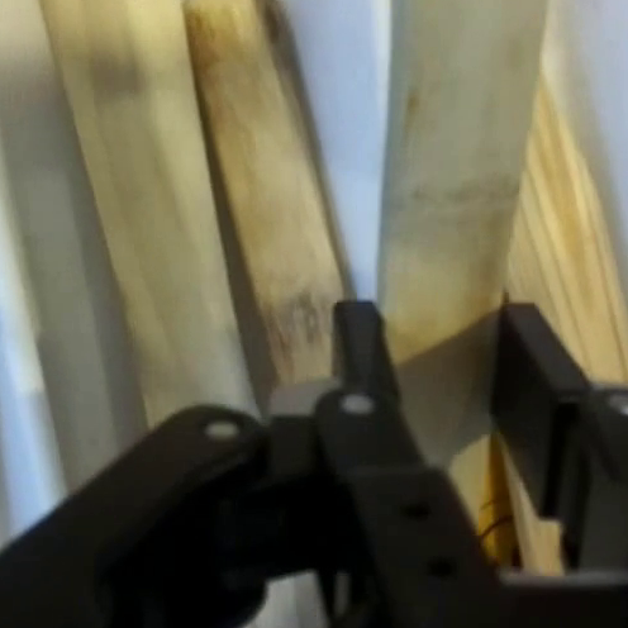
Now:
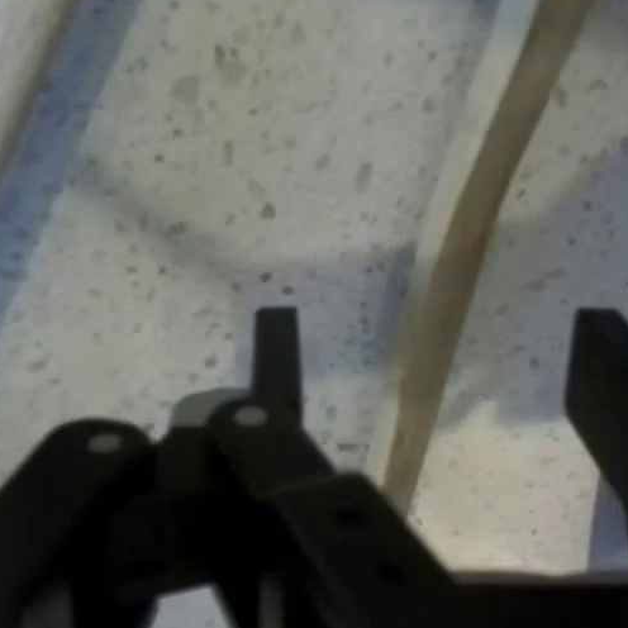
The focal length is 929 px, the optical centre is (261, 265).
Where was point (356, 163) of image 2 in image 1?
out of view
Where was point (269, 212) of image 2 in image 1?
out of view
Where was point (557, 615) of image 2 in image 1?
on the gripper
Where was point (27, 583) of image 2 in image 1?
on the gripper
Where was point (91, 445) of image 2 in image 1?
on the gripper
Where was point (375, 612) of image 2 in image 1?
on the gripper
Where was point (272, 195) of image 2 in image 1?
out of view
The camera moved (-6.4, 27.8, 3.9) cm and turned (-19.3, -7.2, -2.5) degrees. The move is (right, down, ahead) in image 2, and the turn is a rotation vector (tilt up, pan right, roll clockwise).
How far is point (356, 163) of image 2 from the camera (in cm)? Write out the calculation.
In image 1: out of view, so can't triangulate
Estimated depth ≈ 19.9 cm
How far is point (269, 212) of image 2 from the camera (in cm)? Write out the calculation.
In image 1: out of view, so can't triangulate
Estimated depth ≈ 19.9 cm
